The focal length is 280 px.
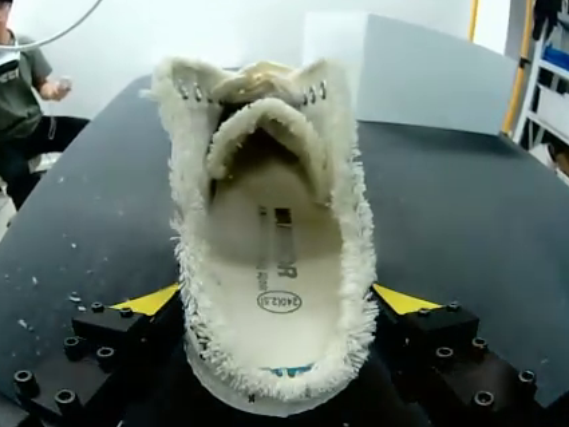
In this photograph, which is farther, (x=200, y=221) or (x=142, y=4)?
(x=142, y=4)

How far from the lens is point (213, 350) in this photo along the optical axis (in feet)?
0.250

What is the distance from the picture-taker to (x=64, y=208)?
17.4 cm

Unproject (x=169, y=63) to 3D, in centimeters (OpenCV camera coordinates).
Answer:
(-5.2, -6.7, 10.7)

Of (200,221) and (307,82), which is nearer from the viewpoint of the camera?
(200,221)

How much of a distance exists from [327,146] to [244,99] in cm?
7.4

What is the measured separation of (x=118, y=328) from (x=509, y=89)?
1.787 feet

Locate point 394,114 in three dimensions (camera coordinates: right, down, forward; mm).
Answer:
(148, -130, 343)

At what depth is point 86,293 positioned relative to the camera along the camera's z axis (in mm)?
122

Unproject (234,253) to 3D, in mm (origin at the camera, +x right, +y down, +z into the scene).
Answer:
(-23, 19, 128)

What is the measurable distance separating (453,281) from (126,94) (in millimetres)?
546

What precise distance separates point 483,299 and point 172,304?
0.166 metres

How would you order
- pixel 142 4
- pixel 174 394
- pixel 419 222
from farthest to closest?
pixel 142 4 > pixel 419 222 > pixel 174 394

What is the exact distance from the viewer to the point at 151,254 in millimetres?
150

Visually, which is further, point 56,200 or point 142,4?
point 142,4

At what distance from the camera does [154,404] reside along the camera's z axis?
8.7cm

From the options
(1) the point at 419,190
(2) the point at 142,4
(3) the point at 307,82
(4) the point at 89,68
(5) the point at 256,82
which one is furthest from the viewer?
(4) the point at 89,68

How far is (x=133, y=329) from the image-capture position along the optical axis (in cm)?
6.8

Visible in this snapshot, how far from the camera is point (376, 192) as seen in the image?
0.218m

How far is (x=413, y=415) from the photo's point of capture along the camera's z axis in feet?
0.286

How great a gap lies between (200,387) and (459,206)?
8.94 inches

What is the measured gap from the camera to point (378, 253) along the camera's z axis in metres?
0.165

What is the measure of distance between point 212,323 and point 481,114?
47.0cm
